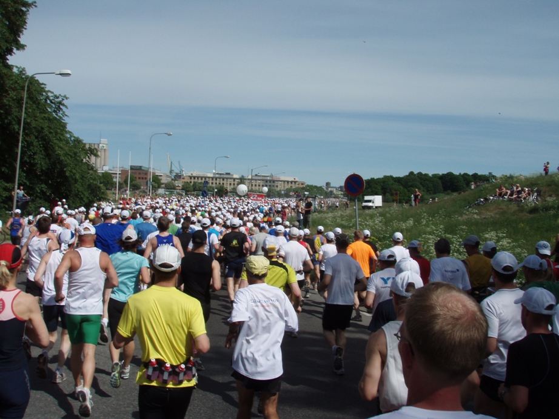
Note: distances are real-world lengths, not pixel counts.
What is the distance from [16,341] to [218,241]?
7.97 meters

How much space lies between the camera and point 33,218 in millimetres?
14250

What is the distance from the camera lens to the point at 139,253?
11.1 meters

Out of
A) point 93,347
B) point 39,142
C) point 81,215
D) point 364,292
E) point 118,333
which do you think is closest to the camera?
point 118,333

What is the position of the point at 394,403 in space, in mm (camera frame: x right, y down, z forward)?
(714, 1206, 3068)

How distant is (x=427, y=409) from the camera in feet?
5.24

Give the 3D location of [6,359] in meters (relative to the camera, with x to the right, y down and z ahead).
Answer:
(-1.99, 1.09, 3.60)

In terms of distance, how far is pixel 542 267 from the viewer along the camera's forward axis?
16.6 feet

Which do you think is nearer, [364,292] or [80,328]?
[80,328]

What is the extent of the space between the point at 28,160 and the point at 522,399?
33.8 metres

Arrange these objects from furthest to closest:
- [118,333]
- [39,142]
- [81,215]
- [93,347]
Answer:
[39,142], [81,215], [93,347], [118,333]

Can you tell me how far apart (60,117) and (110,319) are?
31.9 metres

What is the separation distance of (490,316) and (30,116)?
3170 centimetres

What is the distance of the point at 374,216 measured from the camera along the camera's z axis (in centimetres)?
3403

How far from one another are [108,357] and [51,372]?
91 centimetres

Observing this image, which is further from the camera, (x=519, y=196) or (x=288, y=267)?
(x=519, y=196)

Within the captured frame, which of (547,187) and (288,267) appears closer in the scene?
(288,267)

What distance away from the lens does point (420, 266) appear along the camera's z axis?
830 centimetres

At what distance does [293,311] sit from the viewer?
4613 mm

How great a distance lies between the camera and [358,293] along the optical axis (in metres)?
10.7

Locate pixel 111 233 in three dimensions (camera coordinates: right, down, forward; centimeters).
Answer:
(-315, 44, 929)

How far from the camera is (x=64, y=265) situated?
5.43 metres

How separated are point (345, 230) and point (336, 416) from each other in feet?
76.4
